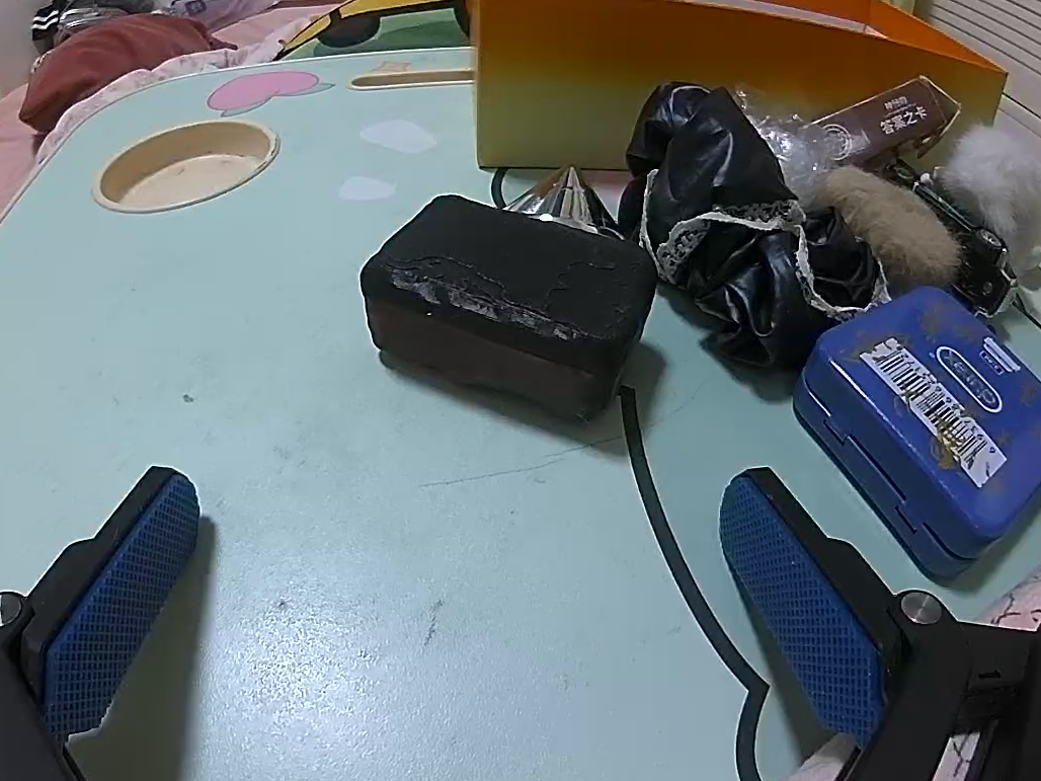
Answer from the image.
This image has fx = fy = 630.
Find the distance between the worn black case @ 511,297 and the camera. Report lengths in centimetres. 13
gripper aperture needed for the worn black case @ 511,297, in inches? 2
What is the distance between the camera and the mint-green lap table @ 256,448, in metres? 0.12
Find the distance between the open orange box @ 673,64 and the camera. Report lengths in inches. 7
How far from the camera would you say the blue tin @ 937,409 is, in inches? 4
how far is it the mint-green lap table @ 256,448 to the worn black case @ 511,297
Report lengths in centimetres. 6
